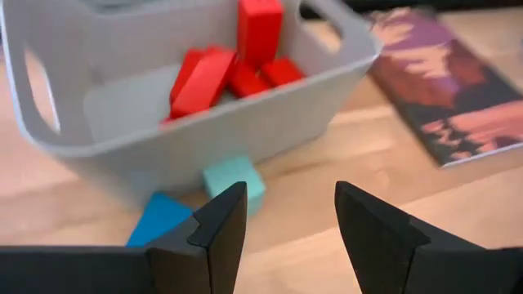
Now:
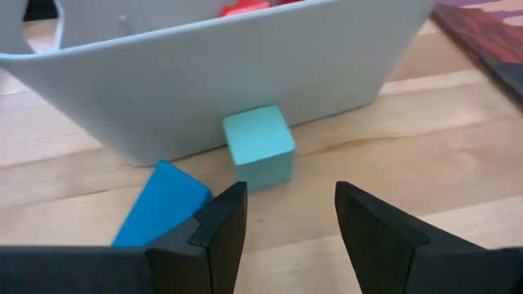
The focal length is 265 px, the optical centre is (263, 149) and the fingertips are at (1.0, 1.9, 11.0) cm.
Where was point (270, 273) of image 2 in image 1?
[248, 277]
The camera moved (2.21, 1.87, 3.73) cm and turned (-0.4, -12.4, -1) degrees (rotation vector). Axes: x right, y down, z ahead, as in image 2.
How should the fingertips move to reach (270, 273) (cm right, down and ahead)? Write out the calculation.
Same point in image 1: (248, 277)
Lens distortion: small
With the camera's turn undone = (248, 277) rotated by (0.4, 12.4, 1) degrees = (303, 276)
Disparity in x = 303 − 270 = 33 px
Pixels from centre = 303 − 263 = 40 px
Depth = (focal length × move right − pixels from centre × move ahead) ÷ disparity = (265 × 2.21 − 40 × 3.73) ÷ 33 = (585.65 − 149.2) ÷ 33 = 436.45 ÷ 33 = 13.2 cm
Right of the camera = (x − centre x) × depth ÷ focal length = (270 − 263) × 13.2 ÷ 265 = 0.3 cm
Down from the camera = (y − centre y) × depth ÷ focal length = (273 − 149) × 13.2 ÷ 265 = 6.2 cm
From the fingertips = (right, down, depth) − fingertips = (0.3, 6.2, 13.2) − (1.0, 1.9, 11.0) = (-0.7, 4.3, 2.2) cm
Is that point where the fingertips would close? no
